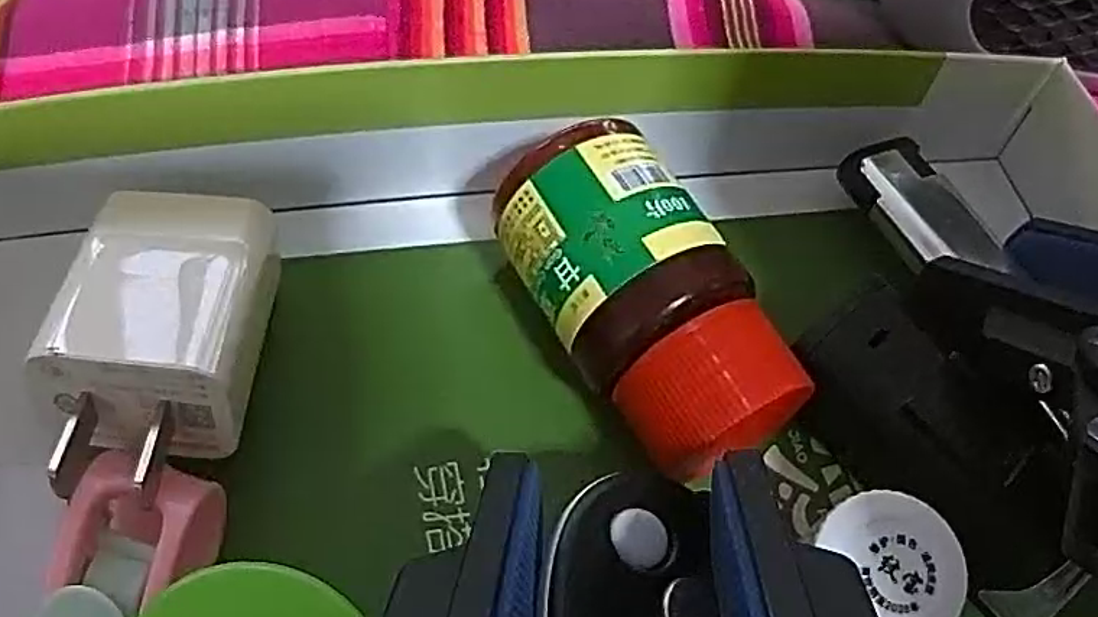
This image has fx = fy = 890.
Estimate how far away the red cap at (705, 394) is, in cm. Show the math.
Real size ≈ 2.6 cm
Edges: (637, 440), (785, 343)
Apparent size = √((785 - 637)² + (440 - 343)²) = 177 px
Depth = focal length × real size / apparent size = 890 × 2.6 / 177 = 13.1 cm
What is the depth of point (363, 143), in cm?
15.3
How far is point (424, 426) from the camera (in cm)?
14.1
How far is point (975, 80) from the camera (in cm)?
18.3
